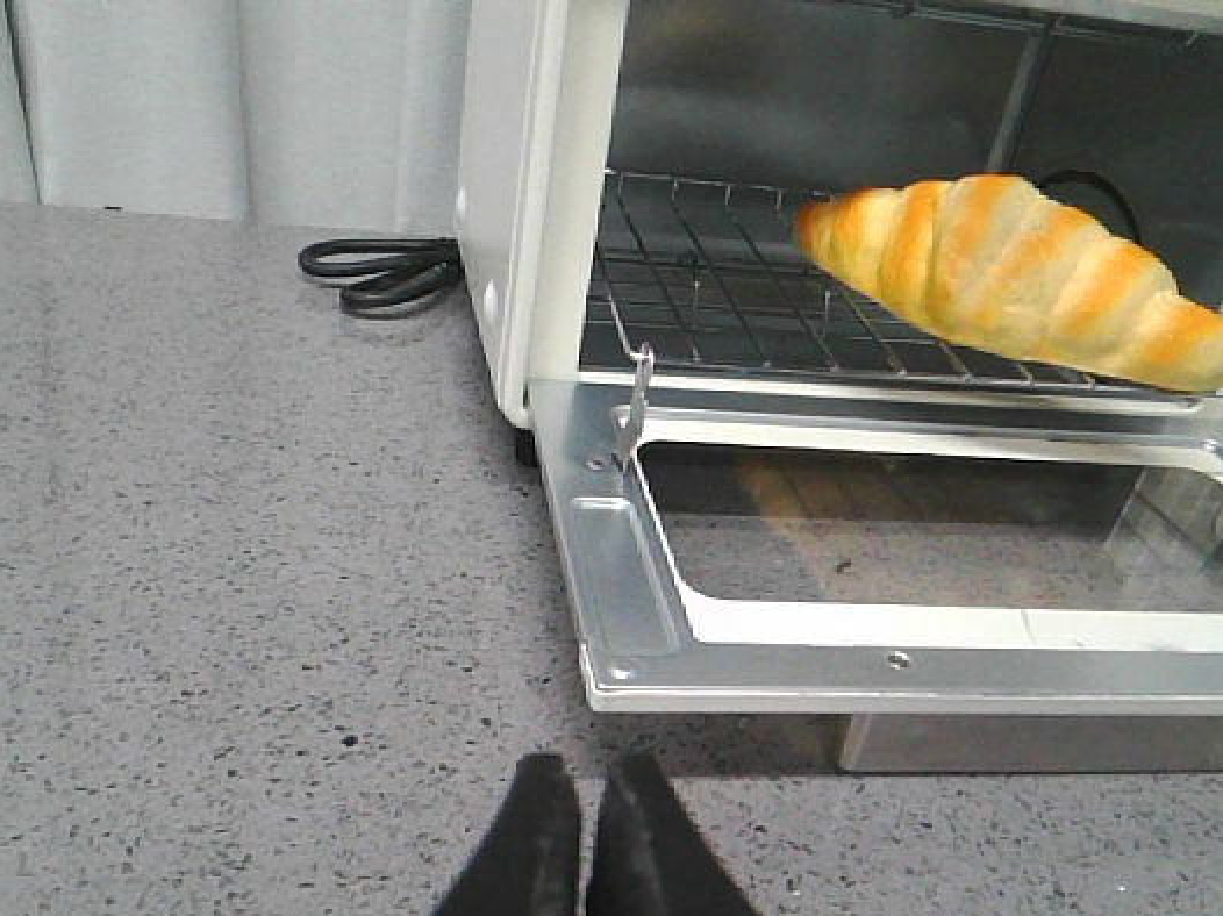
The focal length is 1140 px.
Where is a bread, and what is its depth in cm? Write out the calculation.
Position in the image: (998, 268)
Edge pixels: (999, 355), (1043, 196)
Span in the image = √((1043 − 999)² + (355 − 196)²) = 165 px
Real span ≈ 5.4 cm
Distance from the camera = focal length × real span ÷ span in the image = 1140 × 5.4 ÷ 165 = 37.3 cm
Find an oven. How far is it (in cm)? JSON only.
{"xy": [821, 510], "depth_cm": 43.0}
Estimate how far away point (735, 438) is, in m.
0.393
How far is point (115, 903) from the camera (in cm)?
24.7
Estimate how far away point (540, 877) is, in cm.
8.6
